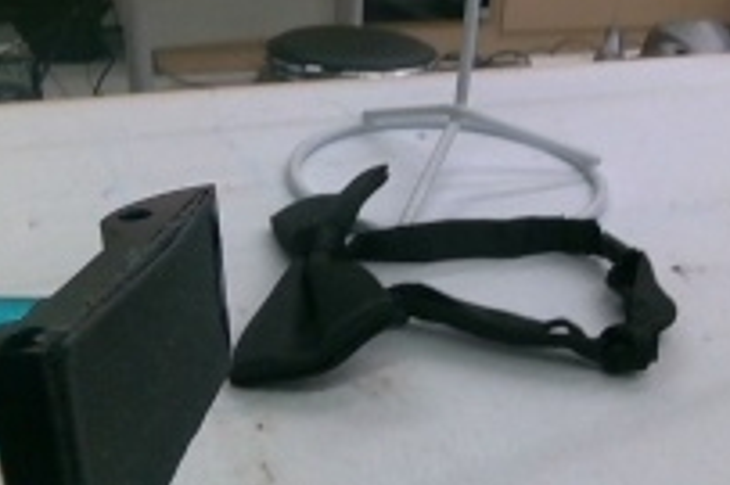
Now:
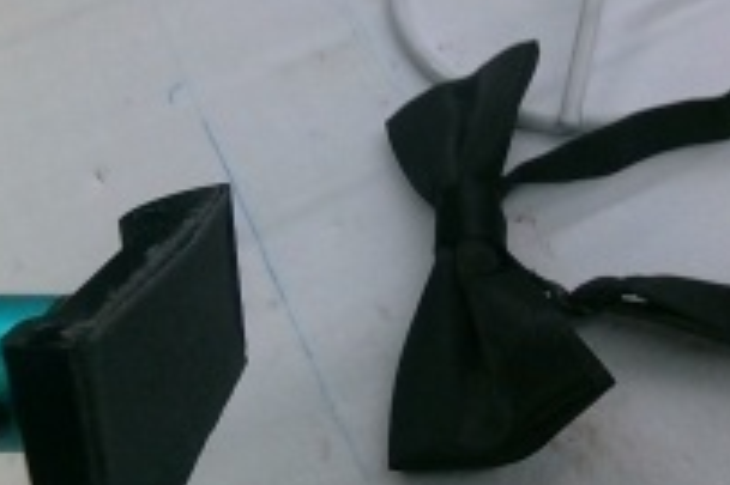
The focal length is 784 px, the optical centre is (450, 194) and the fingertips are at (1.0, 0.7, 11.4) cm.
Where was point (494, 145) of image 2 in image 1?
[348, 211]
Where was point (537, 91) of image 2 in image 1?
[383, 208]
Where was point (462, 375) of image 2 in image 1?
[297, 328]
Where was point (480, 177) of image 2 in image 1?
[333, 223]
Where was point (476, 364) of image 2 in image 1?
[308, 313]
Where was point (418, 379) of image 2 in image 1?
[263, 322]
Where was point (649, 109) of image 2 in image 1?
[457, 219]
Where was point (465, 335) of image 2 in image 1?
[305, 306]
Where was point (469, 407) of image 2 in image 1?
[297, 335]
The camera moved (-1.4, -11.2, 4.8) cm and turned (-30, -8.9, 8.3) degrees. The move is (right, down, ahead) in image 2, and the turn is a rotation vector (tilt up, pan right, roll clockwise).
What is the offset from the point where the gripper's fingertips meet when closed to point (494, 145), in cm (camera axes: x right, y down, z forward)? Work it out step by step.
In image 1: (348, 211)
Lens distortion: small
Corrected for the turn = (348, 211) rotated by (30, 8.9, -8.3) degrees = (438, -226)
Disparity in y = -226 - 145 = -371 px
Pixels from centre = -226 - 194 = -420 px
Depth = (focal length · move down - pixels from centre · move ahead) / disparity = (784 · (-11.2) - (-420) · 4.8) / (-371) = (-8780.8 - (-2016)) / (-371) = -6764.8 / (-371) = 18.2 cm
Right of the camera = (x - centre x) · depth / focal length = (494 - 450) · 18.2 / 784 = 1.0 cm
Down from the camera = (y - centre y) · depth / focal length = (145 - 194) · 18.2 / 784 = -1.1 cm
From the fingertips = (right, down, depth) - fingertips = (1.0, -1.1, 18.2) - (1.0, 0.7, 11.4) = (0.0, -1.8, 6.8) cm
Between the fingers? no
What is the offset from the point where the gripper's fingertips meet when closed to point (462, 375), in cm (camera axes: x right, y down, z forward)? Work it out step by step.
In image 1: (297, 328)
Lens distortion: small
Corrected for the turn = (297, 328) rotated by (30, 8.9, -8.3) degrees = (409, -81)
Disparity in y = -81 - 375 = -456 px
Pixels from centre = -81 - 194 = -275 px
Depth = (focal length · move down - pixels from centre · move ahead) / disparity = (784 · (-11.2) - (-275) · 4.8) / (-456) = (-8780.8 - (-1320)) / (-456) = -7460.8 / (-456) = 16.4 cm
Right of the camera = (x - centre x) · depth / focal length = (462 - 450) · 16.4 / 784 = 0.3 cm
Down from the camera = (y - centre y) · depth / focal length = (375 - 194) · 16.4 / 784 = 3.8 cm
From the fingertips = (right, down, depth) - fingertips = (0.3, 3.8, 16.4) - (1.0, 0.7, 11.4) = (-0.7, 3.1, 5.0) cm
Between the fingers? no
